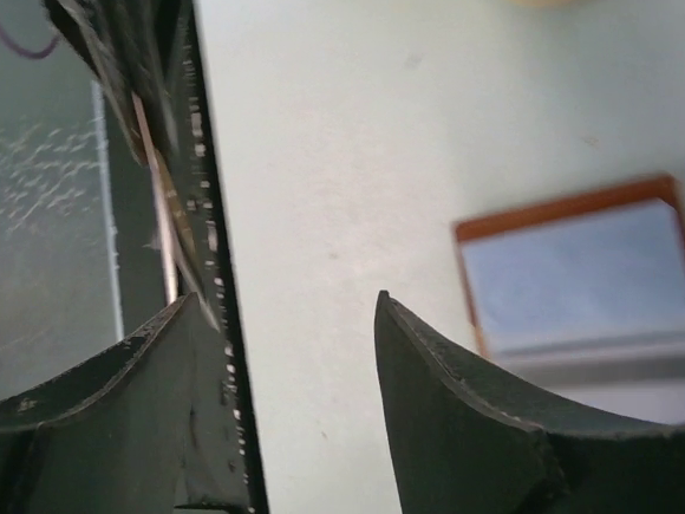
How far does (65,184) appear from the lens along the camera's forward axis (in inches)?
19.46

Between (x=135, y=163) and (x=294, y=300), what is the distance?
209 millimetres

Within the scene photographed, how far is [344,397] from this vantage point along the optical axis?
1.091 feet

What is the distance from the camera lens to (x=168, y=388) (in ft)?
0.346

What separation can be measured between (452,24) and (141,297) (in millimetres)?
319

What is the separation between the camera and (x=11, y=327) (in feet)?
1.736

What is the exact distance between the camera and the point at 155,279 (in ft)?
1.375

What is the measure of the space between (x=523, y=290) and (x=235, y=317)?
0.208 meters

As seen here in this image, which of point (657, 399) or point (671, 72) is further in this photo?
point (671, 72)

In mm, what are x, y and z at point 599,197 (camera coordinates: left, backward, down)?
(-122, -256, -28)

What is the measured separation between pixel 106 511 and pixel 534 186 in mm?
266

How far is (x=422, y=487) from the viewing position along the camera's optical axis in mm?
99

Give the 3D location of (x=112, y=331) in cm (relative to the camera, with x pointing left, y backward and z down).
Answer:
(20.8, -44.3, 6.8)

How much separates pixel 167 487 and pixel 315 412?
243 mm

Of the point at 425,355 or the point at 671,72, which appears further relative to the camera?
the point at 671,72

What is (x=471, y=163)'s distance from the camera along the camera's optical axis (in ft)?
0.995

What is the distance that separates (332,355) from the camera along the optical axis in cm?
33.9

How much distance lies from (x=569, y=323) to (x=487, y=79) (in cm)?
14.3

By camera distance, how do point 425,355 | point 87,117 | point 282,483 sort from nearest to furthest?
1. point 425,355
2. point 282,483
3. point 87,117

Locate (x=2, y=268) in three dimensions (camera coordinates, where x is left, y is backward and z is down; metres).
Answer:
(0.389, -0.545, 0.014)

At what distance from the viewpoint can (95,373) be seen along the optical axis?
85 millimetres

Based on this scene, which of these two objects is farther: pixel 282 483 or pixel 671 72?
pixel 282 483

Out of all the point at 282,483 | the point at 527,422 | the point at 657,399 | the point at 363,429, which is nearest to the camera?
the point at 527,422
